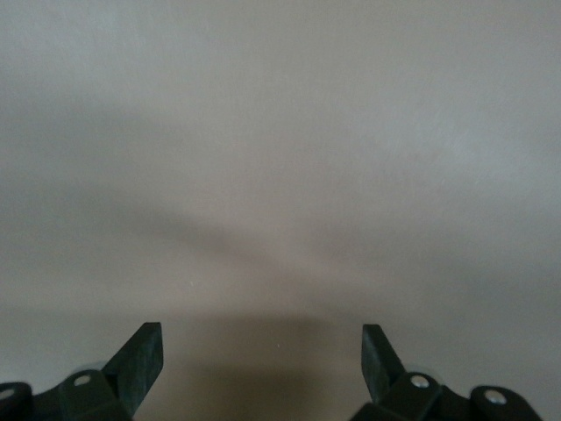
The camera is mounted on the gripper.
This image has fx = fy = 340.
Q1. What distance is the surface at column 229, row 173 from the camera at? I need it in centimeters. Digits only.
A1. 27.5

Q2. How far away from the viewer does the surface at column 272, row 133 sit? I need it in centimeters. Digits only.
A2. 27.0

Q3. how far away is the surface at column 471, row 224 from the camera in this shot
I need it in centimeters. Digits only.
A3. 29.0

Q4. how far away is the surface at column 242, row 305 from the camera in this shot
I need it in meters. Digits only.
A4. 0.300

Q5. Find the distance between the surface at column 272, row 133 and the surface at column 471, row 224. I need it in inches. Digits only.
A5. 7.3

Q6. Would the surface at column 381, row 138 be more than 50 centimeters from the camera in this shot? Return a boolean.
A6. false

